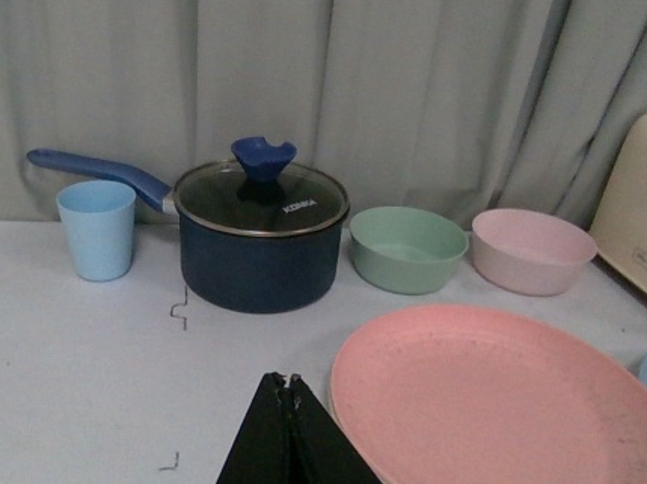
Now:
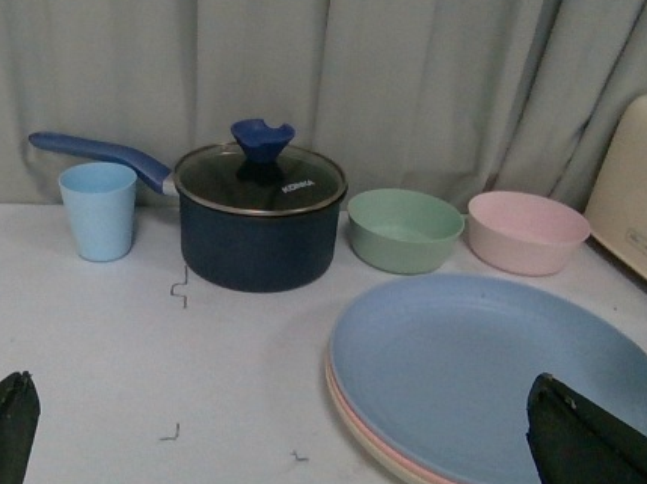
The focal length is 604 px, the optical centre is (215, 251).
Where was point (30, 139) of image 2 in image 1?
[29, 156]
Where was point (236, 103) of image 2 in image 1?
[236, 120]
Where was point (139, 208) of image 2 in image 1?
[138, 226]
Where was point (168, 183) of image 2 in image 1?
[167, 201]
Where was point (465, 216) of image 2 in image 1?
[469, 233]
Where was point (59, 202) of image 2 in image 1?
[57, 220]
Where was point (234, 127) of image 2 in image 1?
[235, 145]
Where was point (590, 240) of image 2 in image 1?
[597, 259]
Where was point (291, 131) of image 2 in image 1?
[293, 150]
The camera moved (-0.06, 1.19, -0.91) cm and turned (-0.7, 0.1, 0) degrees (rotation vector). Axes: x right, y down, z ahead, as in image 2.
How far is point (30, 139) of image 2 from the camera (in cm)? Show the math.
In image 1: (29, 156)
Lens distortion: small
Corrected for the turn = (29, 156) rotated by (0.7, -0.1, 0) degrees = (27, 148)
Disparity in y = 148 − 139 = 9 px, too small to triangulate
Depth by eye ≈ 65.4 cm
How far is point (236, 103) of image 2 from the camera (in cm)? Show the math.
In image 1: (236, 120)
Lens distortion: small
Corrected for the turn = (236, 120) rotated by (0.7, -0.1, 0) degrees = (235, 112)
Disparity in y = 112 − 103 = 9 px, too small to triangulate
Depth by eye ≈ 62.9 cm
